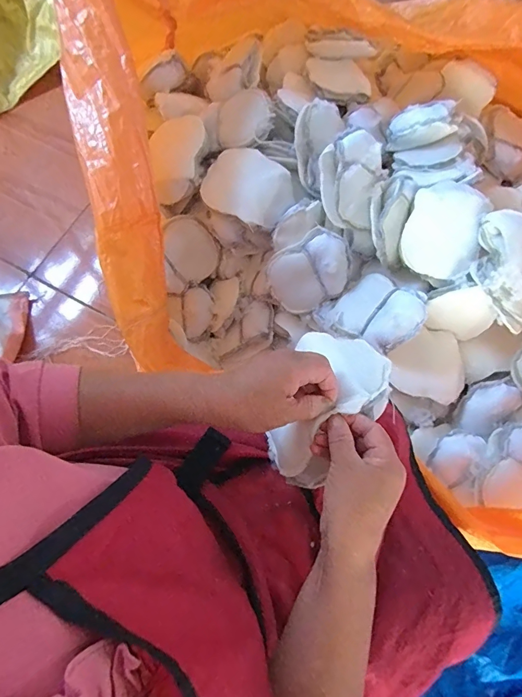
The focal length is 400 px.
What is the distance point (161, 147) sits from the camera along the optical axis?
84.3 centimetres

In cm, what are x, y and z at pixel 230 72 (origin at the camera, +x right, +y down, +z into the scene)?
(-6.6, -60.9, 87.9)

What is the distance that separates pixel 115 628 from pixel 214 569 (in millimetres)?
131

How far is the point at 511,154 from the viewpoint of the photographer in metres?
0.977

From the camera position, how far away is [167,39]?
84.2cm

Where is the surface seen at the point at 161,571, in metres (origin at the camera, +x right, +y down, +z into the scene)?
(-0.062, 0.139, 0.248)

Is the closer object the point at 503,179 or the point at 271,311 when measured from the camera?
the point at 271,311

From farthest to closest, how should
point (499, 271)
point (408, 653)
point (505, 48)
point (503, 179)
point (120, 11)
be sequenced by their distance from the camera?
point (503, 179)
point (505, 48)
point (120, 11)
point (499, 271)
point (408, 653)

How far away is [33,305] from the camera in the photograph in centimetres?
101.7

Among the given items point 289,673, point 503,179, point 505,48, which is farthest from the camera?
point 503,179

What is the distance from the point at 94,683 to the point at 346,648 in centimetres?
21.3

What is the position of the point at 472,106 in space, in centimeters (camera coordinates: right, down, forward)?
(52.7, -60.3, 99.0)

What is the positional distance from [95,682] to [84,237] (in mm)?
1141

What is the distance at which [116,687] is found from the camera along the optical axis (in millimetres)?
181

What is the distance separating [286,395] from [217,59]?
2.915 feet

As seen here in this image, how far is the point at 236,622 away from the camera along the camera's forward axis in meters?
0.287

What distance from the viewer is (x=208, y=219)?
2.699 ft

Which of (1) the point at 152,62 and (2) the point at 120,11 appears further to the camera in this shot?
(1) the point at 152,62

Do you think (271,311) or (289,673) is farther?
(271,311)

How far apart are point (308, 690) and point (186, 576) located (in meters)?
0.137

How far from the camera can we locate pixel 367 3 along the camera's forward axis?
786 millimetres

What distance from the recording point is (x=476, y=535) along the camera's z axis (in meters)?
0.570

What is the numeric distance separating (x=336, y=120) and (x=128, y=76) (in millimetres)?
393
